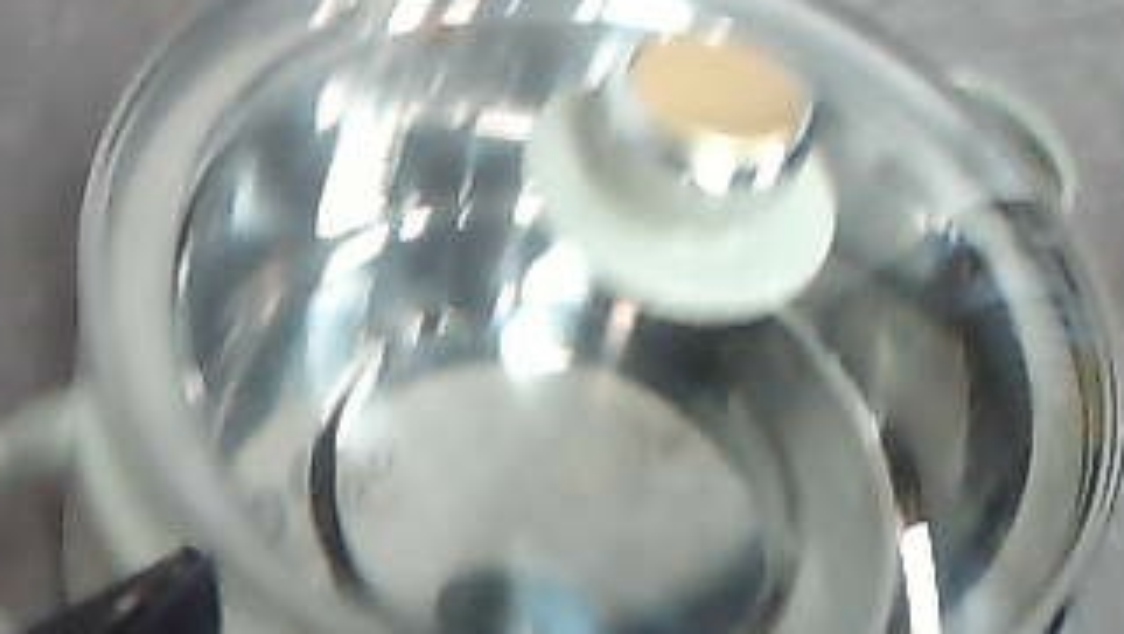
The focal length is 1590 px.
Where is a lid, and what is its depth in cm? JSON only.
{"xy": [593, 338], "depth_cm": 49.8}
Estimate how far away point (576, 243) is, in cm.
32.8
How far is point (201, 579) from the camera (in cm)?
12.7
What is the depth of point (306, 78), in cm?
39.1
